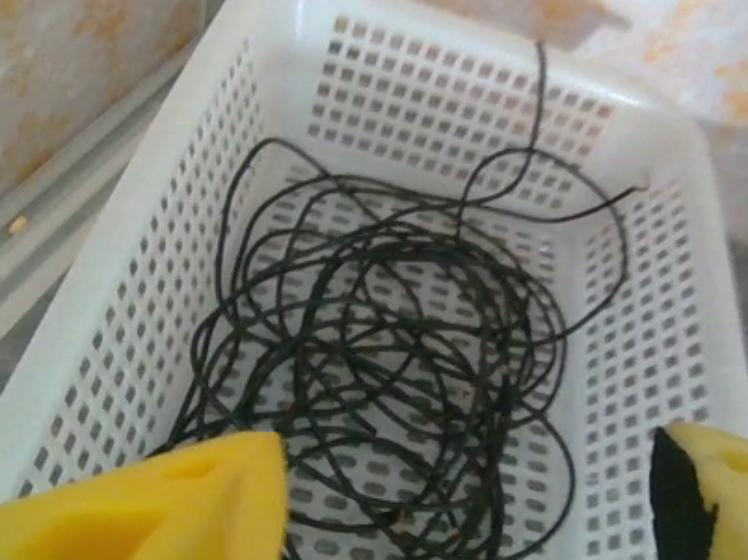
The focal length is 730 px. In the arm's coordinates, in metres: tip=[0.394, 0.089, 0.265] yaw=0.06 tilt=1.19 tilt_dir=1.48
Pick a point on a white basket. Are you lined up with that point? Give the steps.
White basket: at (670, 287)
Spot straight below the gripper: below the picture
Error right in the picture ≈ 0.166 m
Error up in the picture ≈ 0.166 m
Picture right, in the arm's axes = (cos(yaw), sin(yaw)) = (cos(0.06), sin(0.06)) = (0.998, 0.060)
Picture up, in the arm's axes = (-sin(yaw), cos(yaw)) = (-0.060, 0.998)
Move = error right × picture right + error up × picture up = 0.166 × (0.998, 0.060) + 0.166 × (-0.060, 0.998) = (0.156, 0.176) m
Target = tip + move = (0.394, 0.089) + (0.156, 0.176) = (0.550, 0.265) m
Length of the move = √(0.156² + 0.176²) = 0.235 m
Lined up (within 0.02 m)? 0.235 ≥ 0.02, so no
